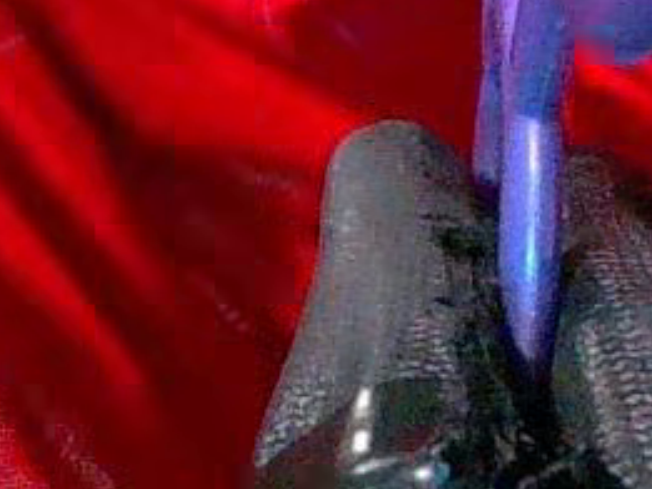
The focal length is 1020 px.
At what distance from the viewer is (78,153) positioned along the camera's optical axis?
0.467 feet

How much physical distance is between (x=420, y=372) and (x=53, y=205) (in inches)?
3.56

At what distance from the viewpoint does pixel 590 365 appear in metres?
0.064

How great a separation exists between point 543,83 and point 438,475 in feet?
0.090

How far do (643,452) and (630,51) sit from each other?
0.075 feet

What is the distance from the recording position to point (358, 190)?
7.5 cm

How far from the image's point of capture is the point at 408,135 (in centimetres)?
8.1

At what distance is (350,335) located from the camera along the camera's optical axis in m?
0.063

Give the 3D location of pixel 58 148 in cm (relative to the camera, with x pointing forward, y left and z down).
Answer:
(14.1, 3.6, -1.3)

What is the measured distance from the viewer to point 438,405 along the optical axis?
0.059 metres

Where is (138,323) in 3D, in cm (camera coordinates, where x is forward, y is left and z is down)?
(14.0, 2.4, 1.0)

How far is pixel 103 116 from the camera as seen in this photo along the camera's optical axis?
0.144 metres

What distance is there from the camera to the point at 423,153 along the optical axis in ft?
0.258

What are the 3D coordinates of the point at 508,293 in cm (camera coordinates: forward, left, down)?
(6.9, -1.2, 0.3)

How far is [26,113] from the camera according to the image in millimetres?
140

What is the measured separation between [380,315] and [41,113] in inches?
3.58
